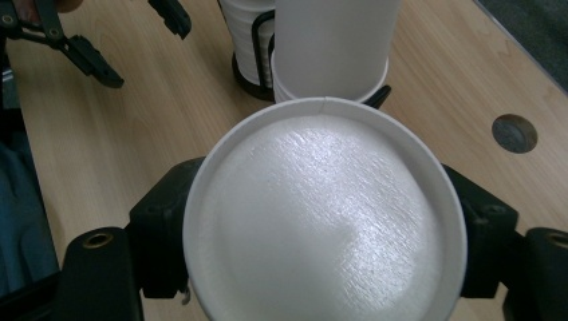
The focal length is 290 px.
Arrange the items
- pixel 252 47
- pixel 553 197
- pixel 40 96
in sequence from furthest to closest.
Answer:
pixel 40 96 → pixel 553 197 → pixel 252 47

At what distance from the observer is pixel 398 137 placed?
83 millimetres

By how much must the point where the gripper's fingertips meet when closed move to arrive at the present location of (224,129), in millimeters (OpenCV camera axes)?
(-79, -44, 234)

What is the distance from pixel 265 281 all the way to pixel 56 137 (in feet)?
1.287

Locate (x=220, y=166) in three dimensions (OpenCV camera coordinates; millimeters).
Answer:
(-17, 2, 80)

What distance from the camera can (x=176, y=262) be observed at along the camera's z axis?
0.073 meters

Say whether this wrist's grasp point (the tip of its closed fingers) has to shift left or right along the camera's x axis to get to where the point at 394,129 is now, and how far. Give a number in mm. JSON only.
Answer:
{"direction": "right", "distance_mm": 23}

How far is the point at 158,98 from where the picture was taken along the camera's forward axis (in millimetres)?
363

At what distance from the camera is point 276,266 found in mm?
73

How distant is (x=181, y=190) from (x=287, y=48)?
0.136 metres

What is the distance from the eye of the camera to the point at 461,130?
337 millimetres

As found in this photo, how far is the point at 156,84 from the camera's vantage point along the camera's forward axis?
369 millimetres

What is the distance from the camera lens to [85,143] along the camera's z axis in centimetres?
34.6

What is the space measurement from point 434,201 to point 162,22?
43.5cm

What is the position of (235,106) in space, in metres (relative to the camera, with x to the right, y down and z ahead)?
(-0.059, -0.066, 0.356)

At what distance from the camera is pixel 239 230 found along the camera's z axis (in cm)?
7.5

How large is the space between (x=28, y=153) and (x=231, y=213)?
42.0cm

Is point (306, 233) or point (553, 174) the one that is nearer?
point (306, 233)

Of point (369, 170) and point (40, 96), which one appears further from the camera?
point (40, 96)

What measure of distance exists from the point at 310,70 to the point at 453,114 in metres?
0.246

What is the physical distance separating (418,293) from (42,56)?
0.508 m

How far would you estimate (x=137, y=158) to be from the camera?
0.338 m

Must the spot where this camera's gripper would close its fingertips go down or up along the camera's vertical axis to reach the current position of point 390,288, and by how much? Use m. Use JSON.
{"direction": "down", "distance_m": 0.025}

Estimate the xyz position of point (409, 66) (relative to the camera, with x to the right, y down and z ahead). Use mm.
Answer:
(159, -119, 367)

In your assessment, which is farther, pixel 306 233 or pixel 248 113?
pixel 248 113

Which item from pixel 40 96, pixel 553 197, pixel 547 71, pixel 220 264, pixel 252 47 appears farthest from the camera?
pixel 547 71

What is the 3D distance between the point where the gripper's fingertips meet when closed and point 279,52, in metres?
0.117
